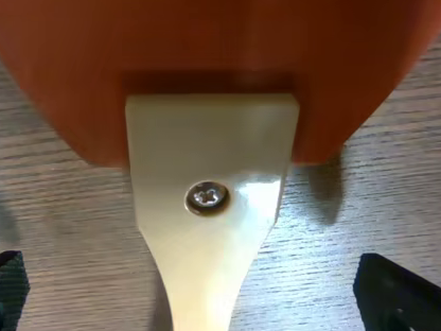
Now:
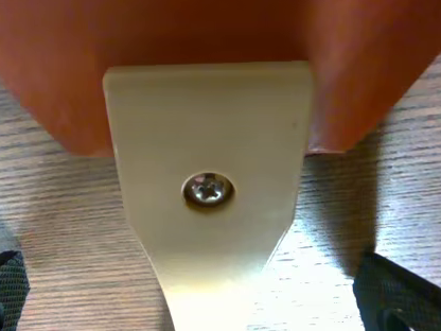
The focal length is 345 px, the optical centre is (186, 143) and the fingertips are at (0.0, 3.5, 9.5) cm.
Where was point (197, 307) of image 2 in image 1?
[193, 296]
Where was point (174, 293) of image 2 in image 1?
[174, 286]
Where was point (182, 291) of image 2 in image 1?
[181, 283]
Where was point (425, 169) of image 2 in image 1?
[382, 175]
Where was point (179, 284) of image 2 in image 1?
[179, 277]
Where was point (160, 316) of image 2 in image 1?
[153, 305]
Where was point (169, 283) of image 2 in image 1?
[170, 278]
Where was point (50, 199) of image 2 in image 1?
[58, 202]
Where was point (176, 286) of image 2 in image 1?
[176, 280]
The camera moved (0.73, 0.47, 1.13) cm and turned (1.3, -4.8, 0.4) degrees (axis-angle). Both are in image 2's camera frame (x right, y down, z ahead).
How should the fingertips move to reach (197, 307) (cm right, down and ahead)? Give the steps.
Same point in image 1: (193, 296)
Lens distortion: small
Corrected for the turn = (193, 296) rotated by (-1.3, 4.8, -0.4) degrees = (223, 306)
Parallax in x = 223 - 197 = 26 px
Pixels from centre = 223 - 186 = 37 px
Depth = (focal length * move right - pixels from centre * move ahead) / parallax = (345 * 0.73 - 37 * 1.13) / 26 = (251.85 - 41.81) / 26 = 210.04 / 26 = 8.1 cm
Right of the camera = (x - centre x) * depth / focal length = (197 - 186) * 8.1 / 345 = 0.3 cm
Down from the camera = (y - centre y) * depth / focal length = (307 - 143) * 8.1 / 345 = 3.9 cm
From the fingertips = (right, down, depth) - fingertips = (0.3, 3.9, 8.1) - (0.0, 3.5, 9.5) = (0.3, 0.4, -1.4) cm
Between the fingers? yes
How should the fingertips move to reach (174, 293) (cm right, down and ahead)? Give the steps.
Same point in image 1: (174, 286)
Lens distortion: small
Corrected for the turn = (174, 286) rotated by (-1.3, 4.8, -0.4) degrees = (204, 295)
Parallax in x = 204 - 174 = 30 px
Pixels from centre = 204 - 186 = 18 px
Depth = (focal length * move right - pixels from centre * move ahead) / parallax = (345 * 0.73 - 18 * 1.13) / 30 = (251.85 - 20.34) / 30 = 231.51 / 30 = 7.7 cm
Right of the camera = (x - centre x) * depth / focal length = (174 - 186) * 7.7 / 345 = -0.3 cm
Down from the camera = (y - centre y) * depth / focal length = (293 - 143) * 7.7 / 345 = 3.3 cm
From the fingertips = (right, down, depth) - fingertips = (-0.3, 3.3, 7.7) - (0.0, 3.5, 9.5) = (-0.3, -0.2, -1.8) cm
Between the fingers? yes
